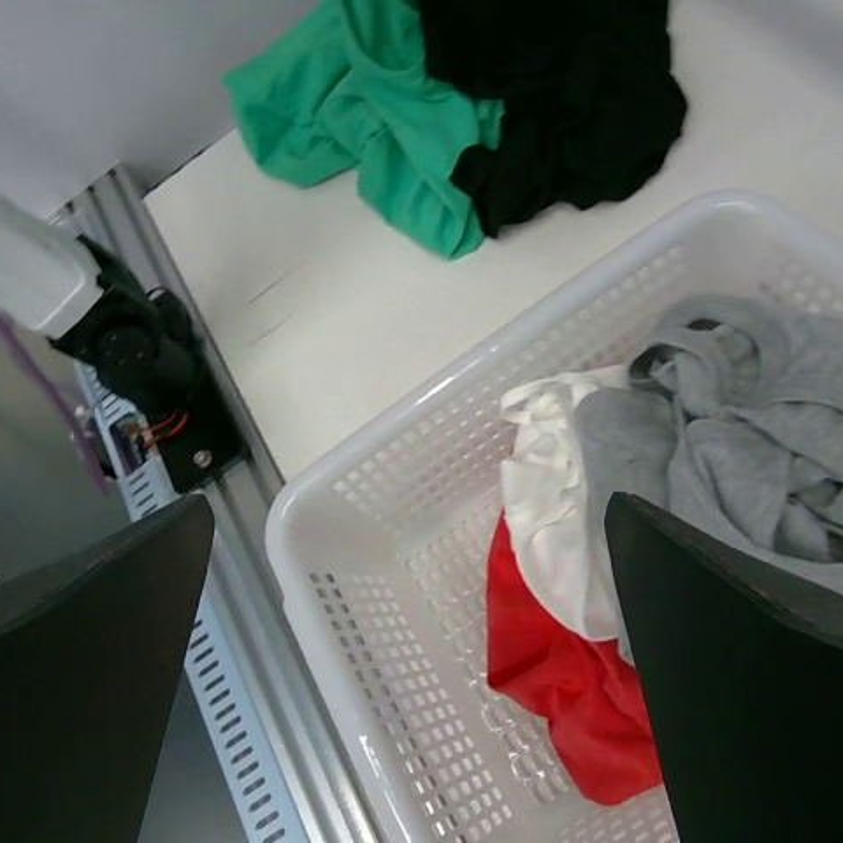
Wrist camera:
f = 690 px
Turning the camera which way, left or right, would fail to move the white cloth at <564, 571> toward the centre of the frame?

Left.

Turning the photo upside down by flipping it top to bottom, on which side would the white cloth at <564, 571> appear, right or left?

Right.

